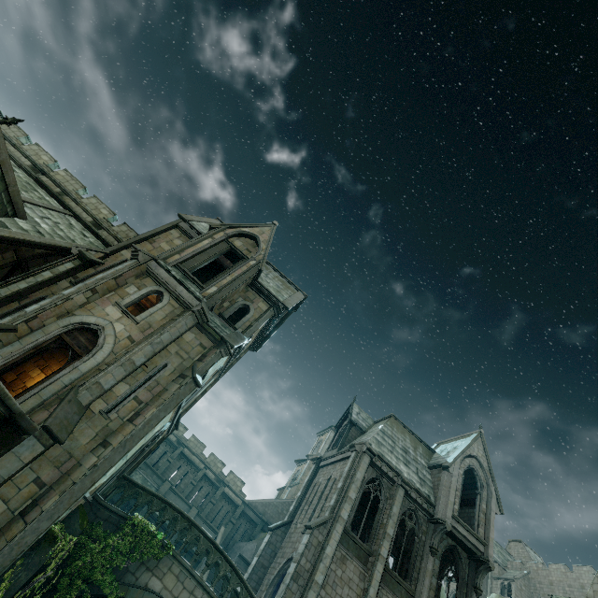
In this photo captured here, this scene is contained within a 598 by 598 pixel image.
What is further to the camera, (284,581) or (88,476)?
(284,581)

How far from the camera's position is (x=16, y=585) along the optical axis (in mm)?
8695

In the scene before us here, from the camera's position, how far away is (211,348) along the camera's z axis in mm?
14891

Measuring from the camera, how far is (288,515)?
2386 centimetres

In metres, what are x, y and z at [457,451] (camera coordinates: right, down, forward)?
(13.27, 12.80, 25.05)

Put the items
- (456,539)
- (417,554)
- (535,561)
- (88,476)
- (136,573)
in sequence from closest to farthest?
(88,476) < (136,573) < (417,554) < (456,539) < (535,561)

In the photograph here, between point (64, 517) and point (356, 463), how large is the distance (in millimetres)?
16689

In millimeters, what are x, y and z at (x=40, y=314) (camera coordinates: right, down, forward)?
(-10274, 613, 11891)

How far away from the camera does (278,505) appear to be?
34.5 meters

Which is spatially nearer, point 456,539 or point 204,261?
point 204,261

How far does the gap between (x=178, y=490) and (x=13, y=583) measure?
25990 mm

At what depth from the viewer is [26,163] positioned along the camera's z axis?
802 inches

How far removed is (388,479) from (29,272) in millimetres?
25437

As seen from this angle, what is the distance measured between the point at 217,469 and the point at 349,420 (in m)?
17.0

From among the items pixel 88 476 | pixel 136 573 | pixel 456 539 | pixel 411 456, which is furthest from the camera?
pixel 411 456

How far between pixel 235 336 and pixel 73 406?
7.45 metres

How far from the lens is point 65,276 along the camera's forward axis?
15.2m

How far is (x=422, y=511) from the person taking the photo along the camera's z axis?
2167 centimetres

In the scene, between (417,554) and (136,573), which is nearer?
(136,573)

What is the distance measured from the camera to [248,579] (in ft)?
67.2

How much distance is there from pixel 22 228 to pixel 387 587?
28.3 meters

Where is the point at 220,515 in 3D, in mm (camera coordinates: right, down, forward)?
(-8359, 22901, 31656)

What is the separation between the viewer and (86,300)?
13.2 metres
